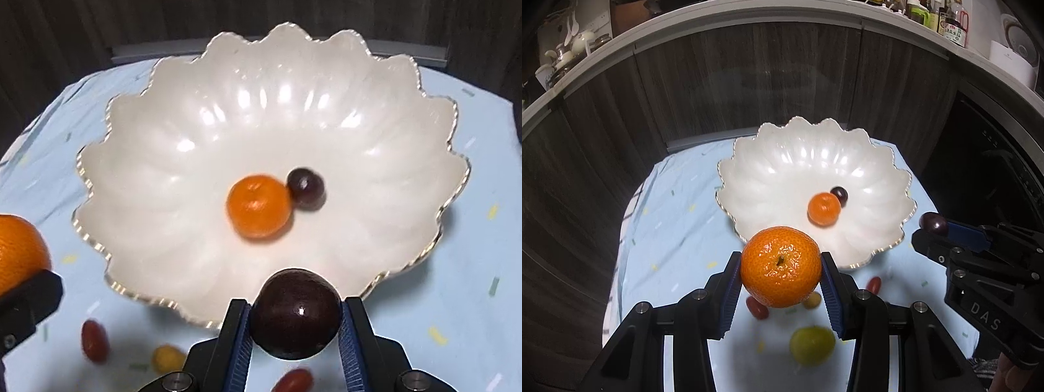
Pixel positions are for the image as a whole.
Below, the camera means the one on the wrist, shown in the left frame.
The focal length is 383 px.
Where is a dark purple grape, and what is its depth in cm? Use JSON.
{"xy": [296, 317], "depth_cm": 10.7}
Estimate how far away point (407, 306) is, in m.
0.247
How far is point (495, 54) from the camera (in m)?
0.502
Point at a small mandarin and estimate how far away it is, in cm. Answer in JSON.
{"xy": [259, 206], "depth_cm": 26.1}
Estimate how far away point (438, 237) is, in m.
0.200
